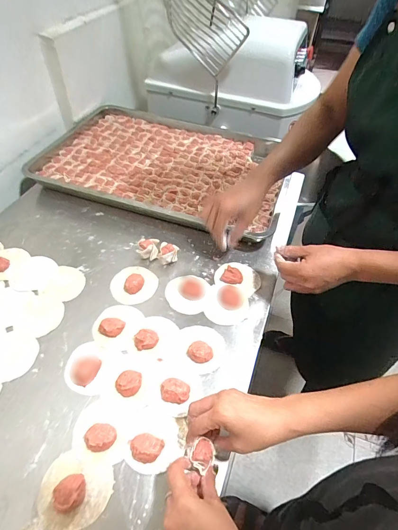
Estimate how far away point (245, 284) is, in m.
0.603
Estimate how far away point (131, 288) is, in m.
0.579
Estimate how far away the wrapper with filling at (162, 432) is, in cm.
41.9
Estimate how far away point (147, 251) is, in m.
0.616
